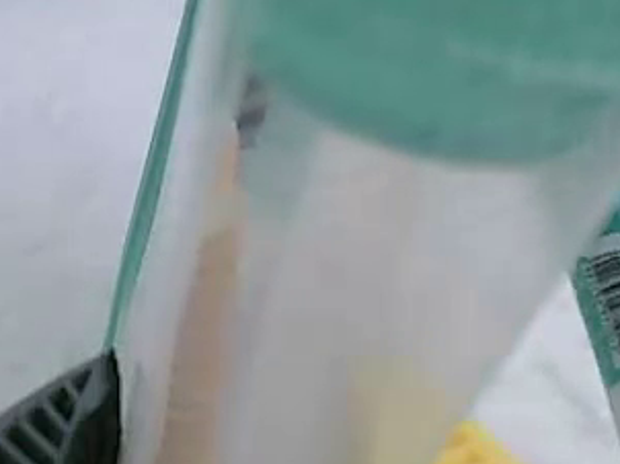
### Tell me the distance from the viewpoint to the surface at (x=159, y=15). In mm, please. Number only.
385

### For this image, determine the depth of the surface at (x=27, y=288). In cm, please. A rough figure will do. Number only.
28

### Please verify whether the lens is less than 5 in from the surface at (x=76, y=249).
no

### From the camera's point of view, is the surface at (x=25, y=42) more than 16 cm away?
yes

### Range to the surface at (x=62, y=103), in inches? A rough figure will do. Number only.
13

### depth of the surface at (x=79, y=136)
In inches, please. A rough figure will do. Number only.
13

